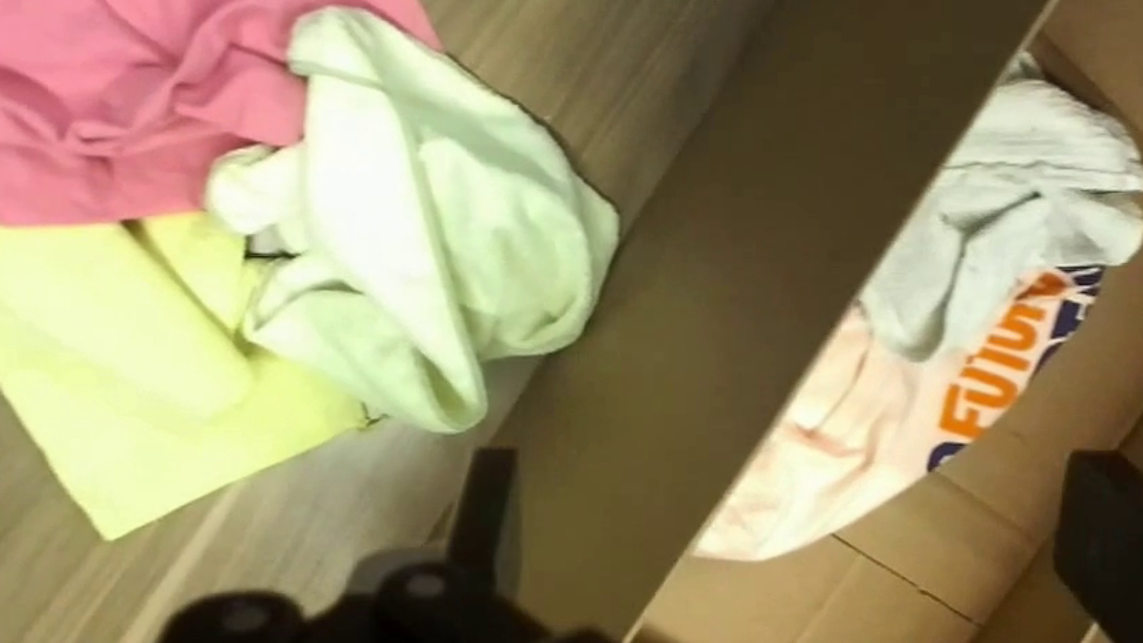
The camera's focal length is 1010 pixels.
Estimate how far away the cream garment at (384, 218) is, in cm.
50.4
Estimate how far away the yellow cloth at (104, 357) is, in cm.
53.0
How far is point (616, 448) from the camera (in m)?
0.434
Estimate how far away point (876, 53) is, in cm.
41.5
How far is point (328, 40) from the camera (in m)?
0.456
